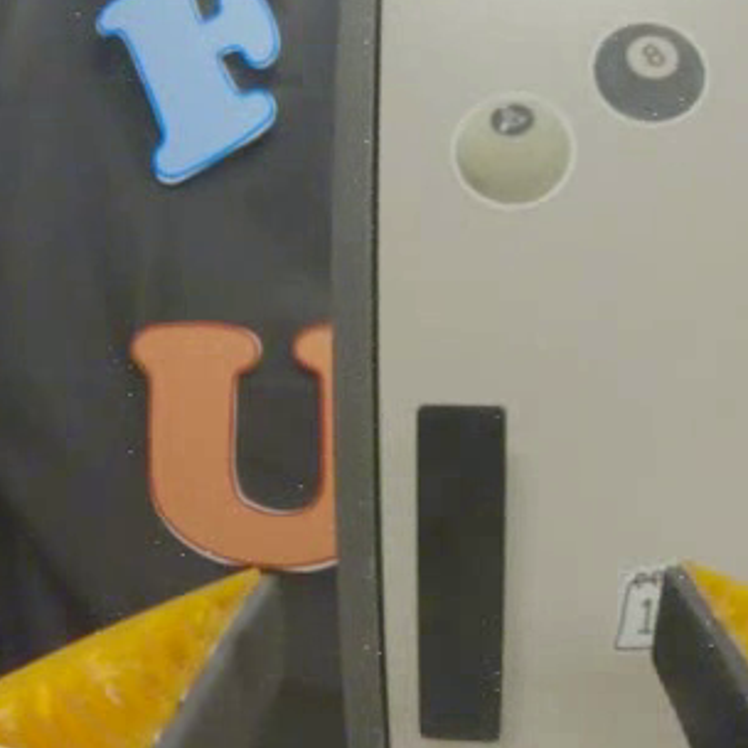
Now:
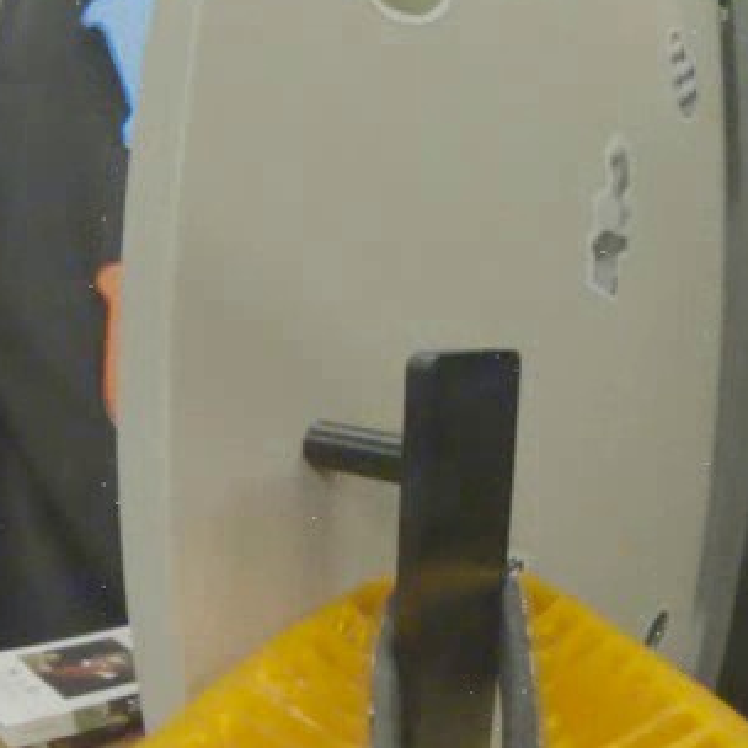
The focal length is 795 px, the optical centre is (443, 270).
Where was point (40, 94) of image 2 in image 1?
[45, 117]
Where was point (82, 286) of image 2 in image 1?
[108, 350]
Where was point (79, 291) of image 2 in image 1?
[104, 355]
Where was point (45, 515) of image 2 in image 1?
[86, 590]
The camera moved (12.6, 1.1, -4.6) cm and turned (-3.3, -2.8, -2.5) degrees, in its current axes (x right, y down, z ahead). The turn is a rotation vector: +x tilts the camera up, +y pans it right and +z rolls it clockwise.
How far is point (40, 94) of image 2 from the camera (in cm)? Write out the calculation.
Match in image 1: (45, 117)
Lens distortion: too large to triangulate
Depth by eye ~ 104.8 cm
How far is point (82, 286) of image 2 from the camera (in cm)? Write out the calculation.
Match in image 1: (108, 350)
Lens distortion: too large to triangulate
Depth by eye ~ 100.5 cm
